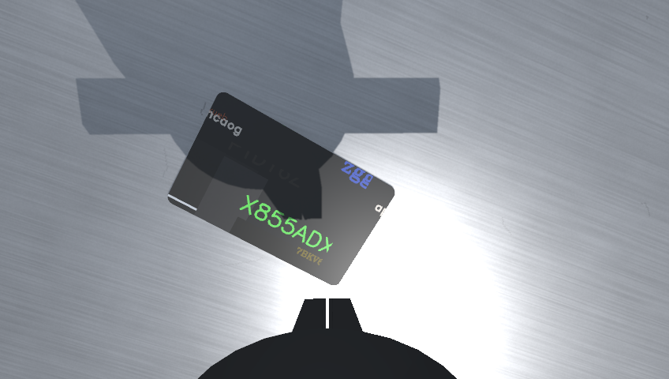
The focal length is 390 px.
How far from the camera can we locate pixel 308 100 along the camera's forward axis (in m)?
0.16

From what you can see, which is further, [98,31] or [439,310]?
[439,310]

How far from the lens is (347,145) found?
16.6 centimetres

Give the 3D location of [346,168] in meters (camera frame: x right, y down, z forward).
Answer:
(0.005, -0.009, 0.168)

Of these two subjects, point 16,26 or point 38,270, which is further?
point 38,270

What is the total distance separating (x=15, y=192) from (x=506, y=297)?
0.23 meters

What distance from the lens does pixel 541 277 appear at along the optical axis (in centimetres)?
18.4

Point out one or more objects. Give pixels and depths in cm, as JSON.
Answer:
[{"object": "card", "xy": [278, 190], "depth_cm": 16.9}]

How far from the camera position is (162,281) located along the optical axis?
0.588ft

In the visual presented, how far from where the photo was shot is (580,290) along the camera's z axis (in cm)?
18.6

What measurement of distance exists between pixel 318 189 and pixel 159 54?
0.276ft

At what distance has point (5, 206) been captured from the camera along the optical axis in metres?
0.17

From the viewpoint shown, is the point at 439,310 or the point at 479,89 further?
the point at 439,310

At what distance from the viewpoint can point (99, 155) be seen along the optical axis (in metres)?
0.16

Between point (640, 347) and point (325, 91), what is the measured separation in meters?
0.20

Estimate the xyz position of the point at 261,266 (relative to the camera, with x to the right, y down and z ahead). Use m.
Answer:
(-0.034, 0.035, 0.179)

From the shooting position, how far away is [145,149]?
0.16 meters

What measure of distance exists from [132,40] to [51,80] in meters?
0.04
